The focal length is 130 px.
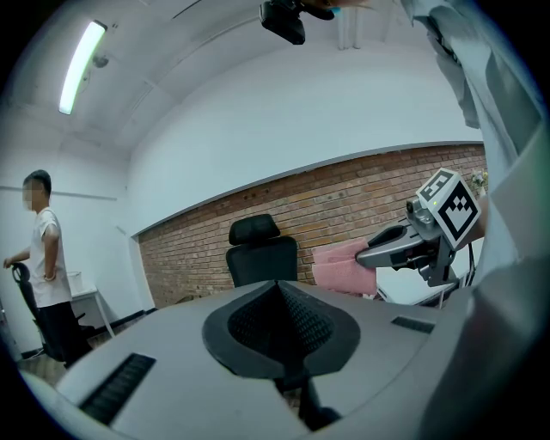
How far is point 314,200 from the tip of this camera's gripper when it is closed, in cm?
91.2

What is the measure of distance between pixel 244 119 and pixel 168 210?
1331 millimetres

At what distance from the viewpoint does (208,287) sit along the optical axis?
1.218 meters

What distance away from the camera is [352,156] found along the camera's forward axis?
80.8cm

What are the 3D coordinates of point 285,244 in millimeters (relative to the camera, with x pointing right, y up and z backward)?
(94, -203, -919)

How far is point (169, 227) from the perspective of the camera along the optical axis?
4.858 feet

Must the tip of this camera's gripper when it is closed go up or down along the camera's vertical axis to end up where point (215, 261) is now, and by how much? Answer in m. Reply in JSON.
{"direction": "down", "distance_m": 0.403}

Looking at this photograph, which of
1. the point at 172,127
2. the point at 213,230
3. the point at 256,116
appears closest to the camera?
the point at 256,116

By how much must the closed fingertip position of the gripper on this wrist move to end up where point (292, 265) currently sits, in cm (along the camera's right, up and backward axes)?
(13.2, -29.0, -75.9)

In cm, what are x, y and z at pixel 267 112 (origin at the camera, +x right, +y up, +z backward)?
(-4.3, 91.8, -95.3)

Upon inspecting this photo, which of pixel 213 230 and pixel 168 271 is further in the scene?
pixel 168 271

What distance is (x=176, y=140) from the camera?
1.364 metres

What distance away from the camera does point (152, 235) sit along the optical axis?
5.431ft

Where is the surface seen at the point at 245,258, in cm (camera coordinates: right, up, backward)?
(-20.8, -31.9, -94.5)

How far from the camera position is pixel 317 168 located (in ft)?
3.117

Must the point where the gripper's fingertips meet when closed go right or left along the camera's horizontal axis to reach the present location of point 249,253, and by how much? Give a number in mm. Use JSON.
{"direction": "left", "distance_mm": 183}

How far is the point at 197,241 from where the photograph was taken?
1292 millimetres

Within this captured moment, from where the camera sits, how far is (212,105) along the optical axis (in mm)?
1182

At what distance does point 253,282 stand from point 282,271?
23.0cm

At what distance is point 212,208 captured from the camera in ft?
4.083

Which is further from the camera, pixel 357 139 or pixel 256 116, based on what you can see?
pixel 256 116

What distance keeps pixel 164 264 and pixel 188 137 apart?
1.782 metres

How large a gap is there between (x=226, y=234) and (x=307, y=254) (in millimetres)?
746

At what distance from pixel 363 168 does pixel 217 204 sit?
1.322m

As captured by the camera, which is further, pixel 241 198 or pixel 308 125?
pixel 241 198

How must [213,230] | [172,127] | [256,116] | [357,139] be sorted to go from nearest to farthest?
[357,139] < [256,116] < [213,230] < [172,127]

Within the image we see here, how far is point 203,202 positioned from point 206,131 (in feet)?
2.650
